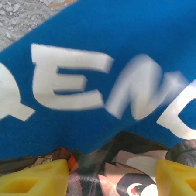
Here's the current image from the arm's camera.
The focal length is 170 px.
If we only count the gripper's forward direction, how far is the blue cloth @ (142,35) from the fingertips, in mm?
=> 22 millimeters.
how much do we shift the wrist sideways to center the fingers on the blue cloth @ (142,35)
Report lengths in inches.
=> Right: 0.6 inches.
